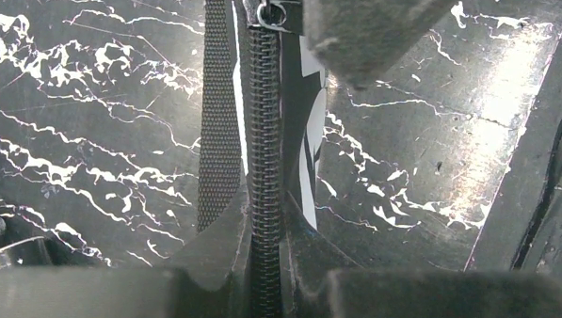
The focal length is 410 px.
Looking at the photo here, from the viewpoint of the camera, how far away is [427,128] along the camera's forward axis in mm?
339

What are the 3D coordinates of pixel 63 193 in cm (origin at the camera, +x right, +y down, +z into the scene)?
(-22.7, 3.6, 42.0)

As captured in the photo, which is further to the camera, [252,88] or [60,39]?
[60,39]

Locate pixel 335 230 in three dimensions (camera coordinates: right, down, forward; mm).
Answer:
(47, 61, 357)

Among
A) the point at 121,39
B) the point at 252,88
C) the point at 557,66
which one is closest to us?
the point at 252,88

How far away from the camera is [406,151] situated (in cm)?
34.3

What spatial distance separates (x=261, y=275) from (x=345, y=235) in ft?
0.89

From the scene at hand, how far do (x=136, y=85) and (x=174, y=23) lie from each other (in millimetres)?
71

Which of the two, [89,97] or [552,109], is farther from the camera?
[89,97]

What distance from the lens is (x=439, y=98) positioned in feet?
1.10

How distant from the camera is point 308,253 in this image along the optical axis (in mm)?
87

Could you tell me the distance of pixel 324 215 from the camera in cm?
35.9

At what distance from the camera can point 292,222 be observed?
0.11 metres

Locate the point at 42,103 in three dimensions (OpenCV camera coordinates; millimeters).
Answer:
(-253, -58, 424)

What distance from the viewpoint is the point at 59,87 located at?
16.52 inches

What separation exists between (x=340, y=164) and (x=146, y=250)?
0.678ft

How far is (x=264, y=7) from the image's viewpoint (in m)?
0.09

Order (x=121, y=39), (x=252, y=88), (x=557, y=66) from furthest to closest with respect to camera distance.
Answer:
(x=121, y=39)
(x=557, y=66)
(x=252, y=88)

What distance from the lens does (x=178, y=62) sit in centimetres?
38.8

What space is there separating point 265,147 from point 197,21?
0.32m

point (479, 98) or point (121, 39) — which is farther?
point (121, 39)

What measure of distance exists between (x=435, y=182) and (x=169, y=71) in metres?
0.26
